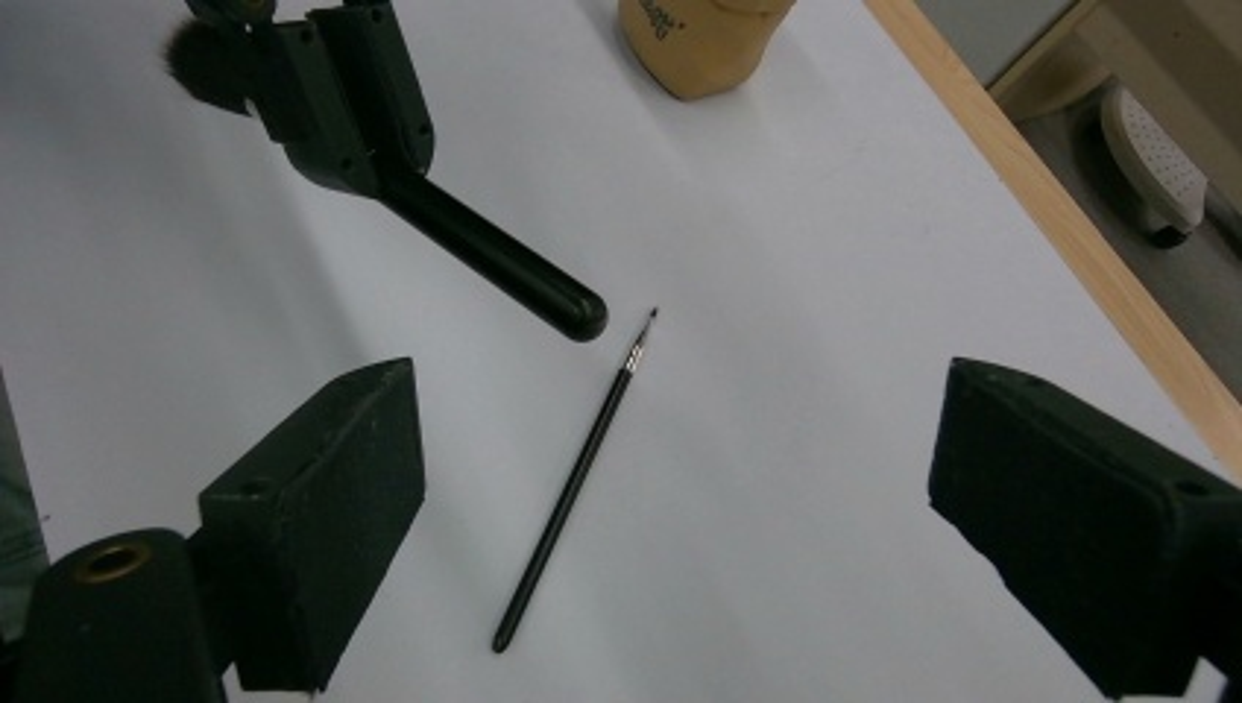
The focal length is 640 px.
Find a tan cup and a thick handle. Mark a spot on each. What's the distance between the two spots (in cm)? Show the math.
Tan cup: at (695, 39), depth ≈ 31.5 cm
Thick handle: at (537, 285), depth ≈ 14.2 cm
Difference in the image plane ≈ 15.1 cm
Depth difference = 31.5 − 14.2 = 17.3 cm
Distance = √(difference in the image plane² + depth difference²) = √(15.1² + 17.3²) = 23.0 cm
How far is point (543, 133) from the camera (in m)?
0.309
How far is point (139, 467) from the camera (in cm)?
20.1
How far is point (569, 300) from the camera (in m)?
0.140
